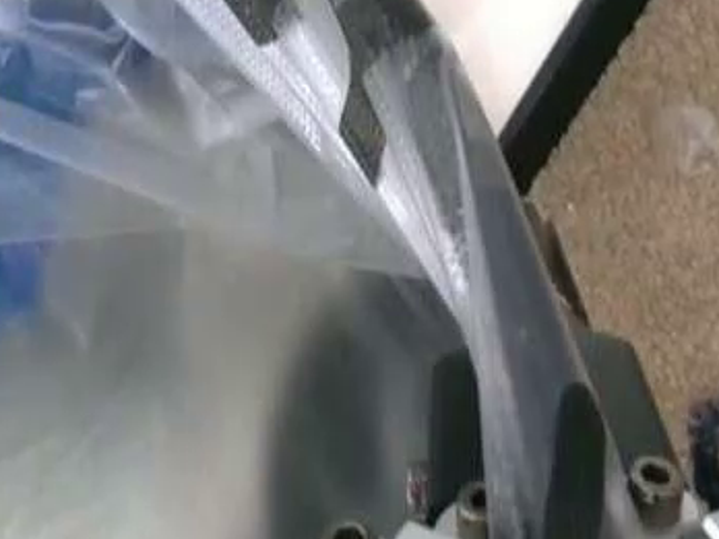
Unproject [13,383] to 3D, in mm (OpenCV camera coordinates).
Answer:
(-100, 25, 208)

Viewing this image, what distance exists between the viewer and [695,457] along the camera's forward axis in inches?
15.29

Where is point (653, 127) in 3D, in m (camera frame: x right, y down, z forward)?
(0.201, -0.074, 0.441)

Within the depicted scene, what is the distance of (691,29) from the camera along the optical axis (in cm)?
43.3

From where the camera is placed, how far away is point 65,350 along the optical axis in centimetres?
20.7

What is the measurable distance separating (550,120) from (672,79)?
0.282 feet

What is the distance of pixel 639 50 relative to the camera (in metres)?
0.457

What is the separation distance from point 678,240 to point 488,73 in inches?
5.90

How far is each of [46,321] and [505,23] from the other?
0.316 metres

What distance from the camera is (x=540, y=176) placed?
0.502 meters

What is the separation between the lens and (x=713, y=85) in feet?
1.363

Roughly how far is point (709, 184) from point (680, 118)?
41 millimetres

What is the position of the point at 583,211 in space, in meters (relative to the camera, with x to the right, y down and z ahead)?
(0.163, -0.032, 0.472)

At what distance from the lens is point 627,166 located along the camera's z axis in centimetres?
45.3

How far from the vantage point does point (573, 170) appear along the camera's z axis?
1.584 feet

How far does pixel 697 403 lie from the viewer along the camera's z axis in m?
0.393
